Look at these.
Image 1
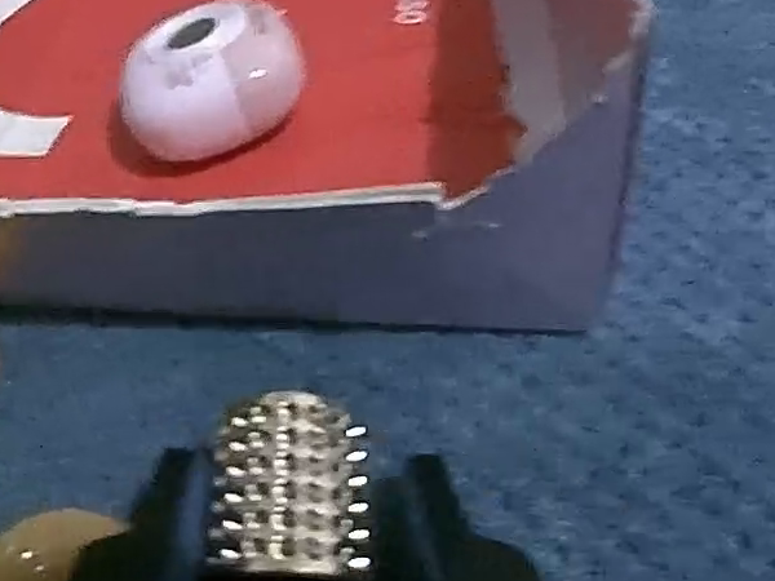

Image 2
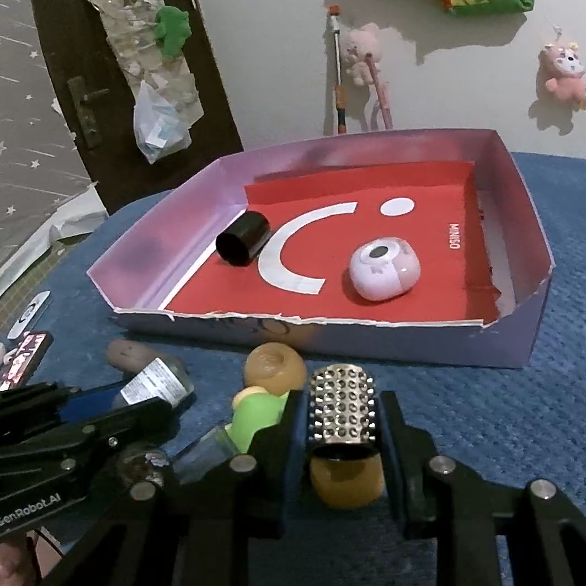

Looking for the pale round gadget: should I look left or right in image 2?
Right.
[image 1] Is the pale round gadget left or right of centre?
Left.
